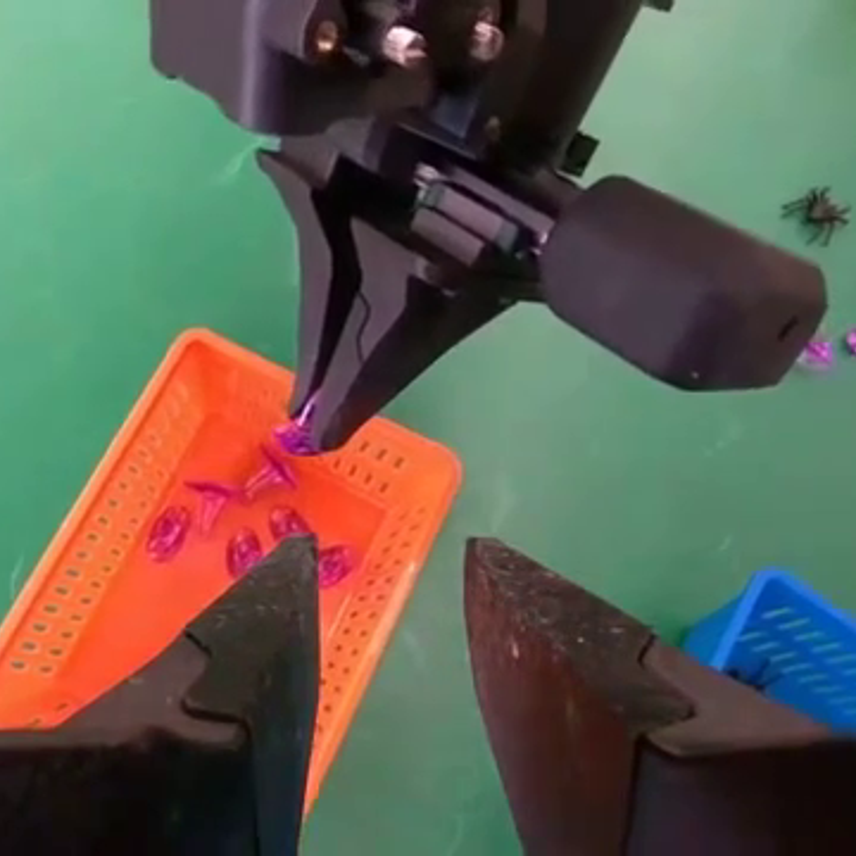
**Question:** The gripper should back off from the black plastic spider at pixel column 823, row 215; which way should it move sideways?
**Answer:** Left.

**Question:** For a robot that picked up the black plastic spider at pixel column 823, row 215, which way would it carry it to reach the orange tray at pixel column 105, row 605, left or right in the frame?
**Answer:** Left.

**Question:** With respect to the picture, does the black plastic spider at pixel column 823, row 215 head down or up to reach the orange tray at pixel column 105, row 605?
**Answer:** Down.

